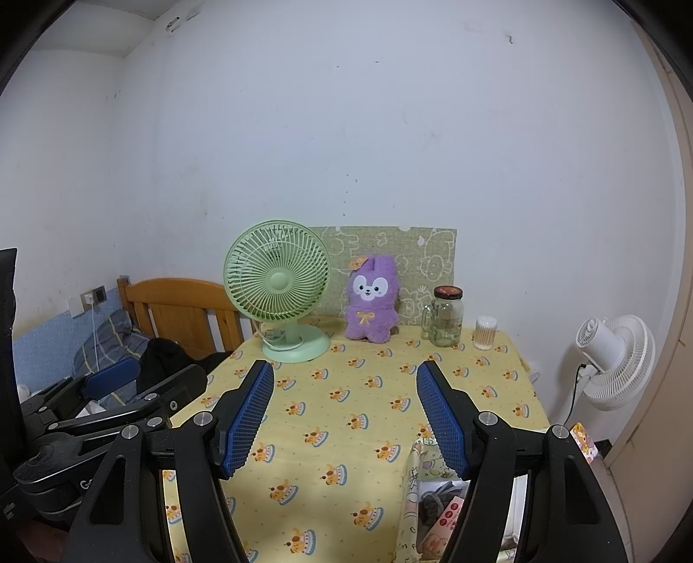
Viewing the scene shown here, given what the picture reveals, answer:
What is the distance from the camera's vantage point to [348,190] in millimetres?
675

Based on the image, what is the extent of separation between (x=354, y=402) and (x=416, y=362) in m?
0.19

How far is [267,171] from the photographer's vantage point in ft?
2.31

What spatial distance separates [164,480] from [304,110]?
89.7cm

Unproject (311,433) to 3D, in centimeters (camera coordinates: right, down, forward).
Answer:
(-5.4, 22.3, 39.3)

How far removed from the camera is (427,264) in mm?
690

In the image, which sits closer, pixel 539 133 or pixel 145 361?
pixel 539 133

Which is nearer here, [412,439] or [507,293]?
[412,439]

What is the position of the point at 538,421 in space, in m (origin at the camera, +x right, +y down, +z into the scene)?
(0.346, 0.222, 0.345)

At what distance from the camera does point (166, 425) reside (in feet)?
0.25

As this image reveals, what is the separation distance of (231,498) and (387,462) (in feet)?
0.75

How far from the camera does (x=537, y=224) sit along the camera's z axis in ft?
1.86

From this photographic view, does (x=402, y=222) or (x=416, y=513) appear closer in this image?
(x=416, y=513)

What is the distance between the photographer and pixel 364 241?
71.2 centimetres

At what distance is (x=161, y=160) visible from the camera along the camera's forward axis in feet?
2.54

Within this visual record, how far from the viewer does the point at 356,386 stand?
50.9 centimetres

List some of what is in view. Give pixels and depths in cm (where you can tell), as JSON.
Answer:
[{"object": "cotton-swab tub", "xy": [484, 332], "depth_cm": 58.5}, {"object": "purple plush bunny", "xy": [372, 299], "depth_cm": 65.4}, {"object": "white floor fan", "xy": [614, 359]}, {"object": "green desk fan", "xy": [279, 290], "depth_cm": 50.0}, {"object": "glass jar", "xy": [446, 318]}, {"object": "patterned storage box", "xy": [438, 497], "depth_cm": 22.5}]

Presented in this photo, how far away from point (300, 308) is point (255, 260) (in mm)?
137
